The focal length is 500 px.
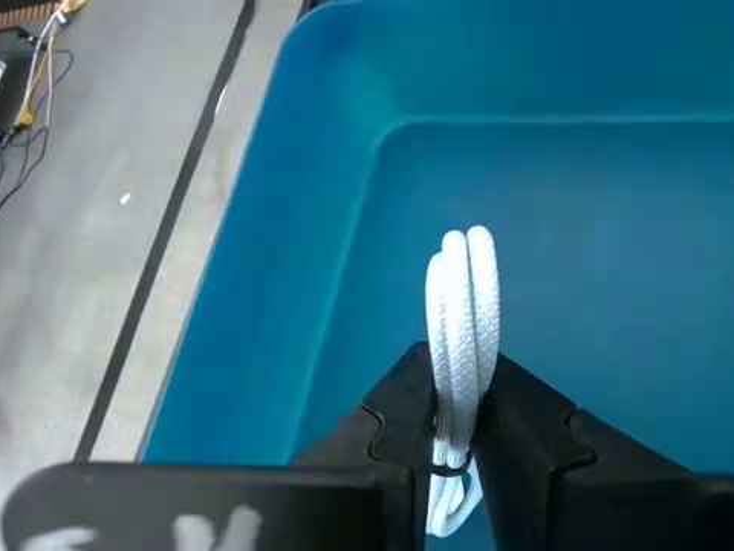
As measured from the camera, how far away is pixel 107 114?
206.5 centimetres

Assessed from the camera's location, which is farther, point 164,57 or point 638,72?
point 164,57

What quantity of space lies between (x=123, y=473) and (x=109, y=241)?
199.6 centimetres

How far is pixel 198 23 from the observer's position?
193.3 cm

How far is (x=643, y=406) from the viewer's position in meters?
0.16

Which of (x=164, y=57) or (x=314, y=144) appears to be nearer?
(x=314, y=144)

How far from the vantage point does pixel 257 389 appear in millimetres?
198

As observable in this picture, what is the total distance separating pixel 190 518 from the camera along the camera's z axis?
0.04 meters

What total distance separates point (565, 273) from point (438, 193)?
0.07 meters

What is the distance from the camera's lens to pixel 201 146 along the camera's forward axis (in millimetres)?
1719

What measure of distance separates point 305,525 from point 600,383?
6.12 inches

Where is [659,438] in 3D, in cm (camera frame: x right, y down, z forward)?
(9.4, 5.2, 15.2)

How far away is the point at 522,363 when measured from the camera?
0.18 meters

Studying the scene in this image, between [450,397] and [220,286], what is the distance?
0.12m

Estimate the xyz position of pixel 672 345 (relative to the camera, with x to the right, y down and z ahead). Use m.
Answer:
(0.101, 0.023, 0.158)

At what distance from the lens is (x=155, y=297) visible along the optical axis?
5.271 ft

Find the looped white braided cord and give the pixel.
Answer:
(461, 345)

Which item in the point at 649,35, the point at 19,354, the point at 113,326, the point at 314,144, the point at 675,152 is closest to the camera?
the point at 649,35
